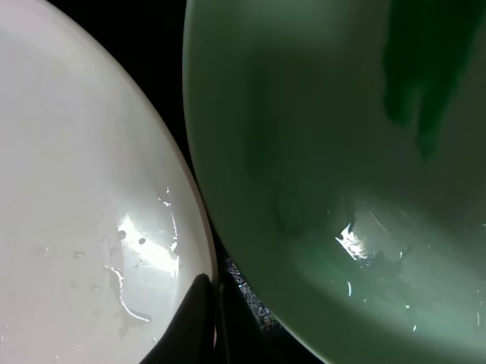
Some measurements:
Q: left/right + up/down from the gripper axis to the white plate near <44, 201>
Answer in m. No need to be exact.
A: left by 0.06 m / up by 0.02 m
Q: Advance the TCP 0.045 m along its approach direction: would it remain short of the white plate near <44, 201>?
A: no
